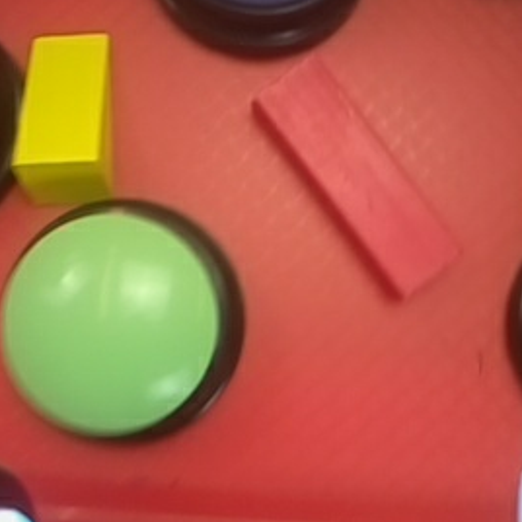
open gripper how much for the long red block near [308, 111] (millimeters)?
29mm, roughly.
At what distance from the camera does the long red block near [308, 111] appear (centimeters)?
Depth: 23.1cm.
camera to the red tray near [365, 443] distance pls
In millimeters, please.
The red tray near [365, 443] sits about 238mm away.
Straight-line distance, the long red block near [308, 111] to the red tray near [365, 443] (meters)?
Looks like 0.123m.
